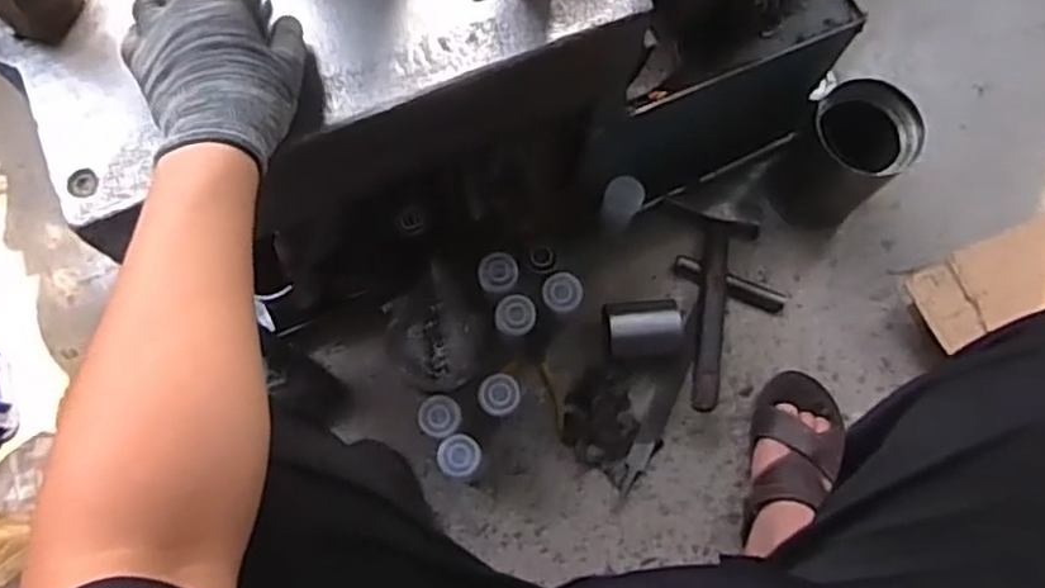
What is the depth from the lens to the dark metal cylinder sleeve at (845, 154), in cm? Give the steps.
Edge pixels: (774, 208), (908, 96)
Physical size across the line of sight ≈ 21.1 cm
Size in pixels = √((908 − 774)² + (208 − 96)²) = 175 px
Focal length ≈ 790 px
Depth = focal length × physical size ÷ size in pixels = 790 × 21.1 ÷ 175 = 95.3 cm
